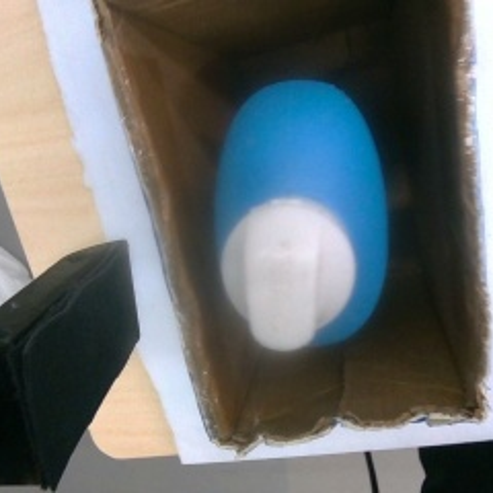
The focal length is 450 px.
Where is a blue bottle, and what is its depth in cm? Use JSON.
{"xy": [300, 210], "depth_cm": 10.4}
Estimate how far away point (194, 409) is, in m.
0.350
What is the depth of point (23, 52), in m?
0.310
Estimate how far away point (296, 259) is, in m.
0.101
